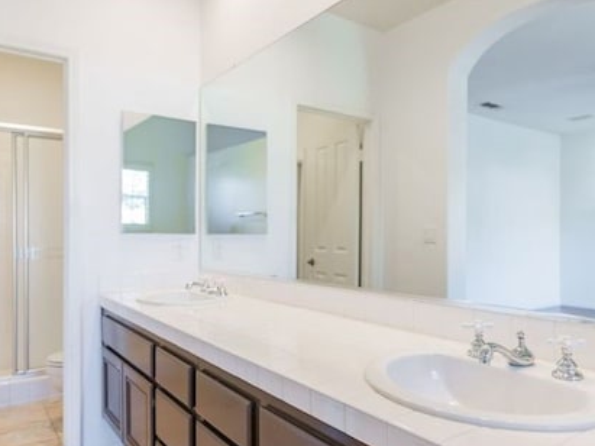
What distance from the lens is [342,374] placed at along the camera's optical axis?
3.37 feet

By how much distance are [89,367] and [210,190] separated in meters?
1.12

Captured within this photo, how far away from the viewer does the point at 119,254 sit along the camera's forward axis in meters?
2.50

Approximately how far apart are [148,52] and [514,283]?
2.22 metres

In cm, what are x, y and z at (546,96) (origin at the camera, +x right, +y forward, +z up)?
(72, 134, 37)

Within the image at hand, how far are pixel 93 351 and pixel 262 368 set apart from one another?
1661 millimetres

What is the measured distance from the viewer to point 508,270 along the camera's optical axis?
130 centimetres

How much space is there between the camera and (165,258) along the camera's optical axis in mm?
2650

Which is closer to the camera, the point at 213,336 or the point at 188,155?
the point at 213,336

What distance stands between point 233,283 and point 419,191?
1242mm

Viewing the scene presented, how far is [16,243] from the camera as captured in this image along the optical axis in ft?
11.7

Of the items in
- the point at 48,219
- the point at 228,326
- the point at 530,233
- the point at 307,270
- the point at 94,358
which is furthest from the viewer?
the point at 48,219

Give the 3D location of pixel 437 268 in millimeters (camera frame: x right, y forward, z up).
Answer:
(452, 1483, -147)

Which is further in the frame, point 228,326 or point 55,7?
point 55,7

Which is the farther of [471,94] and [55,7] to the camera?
[55,7]

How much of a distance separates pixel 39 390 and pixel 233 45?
2602 mm

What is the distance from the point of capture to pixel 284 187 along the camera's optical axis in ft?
7.41

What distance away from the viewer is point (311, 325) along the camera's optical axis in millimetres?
1623

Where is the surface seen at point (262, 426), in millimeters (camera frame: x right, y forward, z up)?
(-81, 1104, -483)

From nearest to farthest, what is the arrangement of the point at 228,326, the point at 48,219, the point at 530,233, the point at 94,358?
the point at 530,233 → the point at 228,326 → the point at 94,358 → the point at 48,219

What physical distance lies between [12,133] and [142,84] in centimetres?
159

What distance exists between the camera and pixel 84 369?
2406 millimetres

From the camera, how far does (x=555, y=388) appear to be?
0.93m
